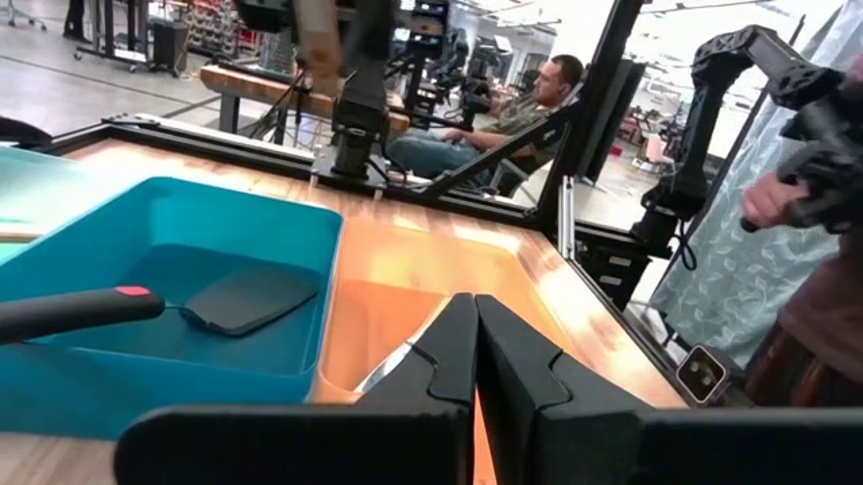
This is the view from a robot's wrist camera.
- Is advancing the gripper 15 cm enough to take its fingertips past the blue tray located at <178, 231>?
a. No
b. Yes
- a
- Pick right or left: where are the gripper jaws relative to the handle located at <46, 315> in the photo?
a. right
b. left
- a
- The handle is the target. Does the blue tray located at <178, 231> need to go farther from the camera or closer to it to reach it? Pick one.
a. closer
b. farther
- a
- To get to the blue tray located at <178, 231>, does the handle need to travel up or down in the frame?
a. up
b. down
- a
- Image-frame direction for moving the blue tray located at <178, 231> into line with the gripper: left or right?
a. right
b. left
- a
